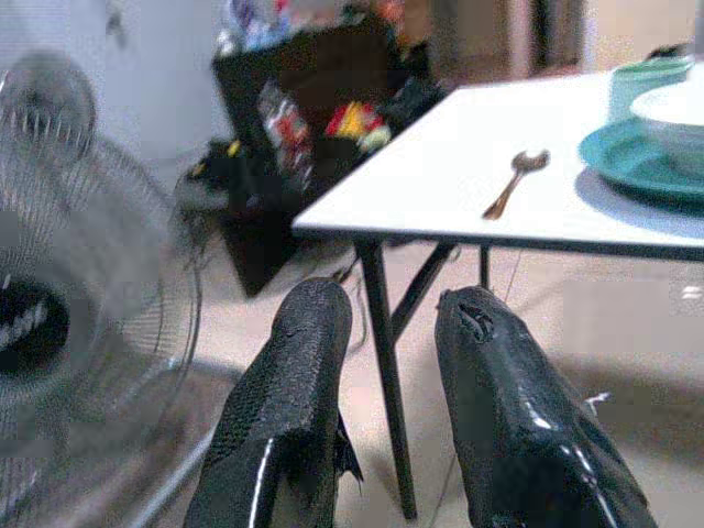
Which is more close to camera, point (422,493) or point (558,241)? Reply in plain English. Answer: Point (558,241) is nearer.
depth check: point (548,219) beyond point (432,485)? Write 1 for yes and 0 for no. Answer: 0
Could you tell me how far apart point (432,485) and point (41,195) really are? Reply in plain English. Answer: The distance is about 78.5 centimetres.
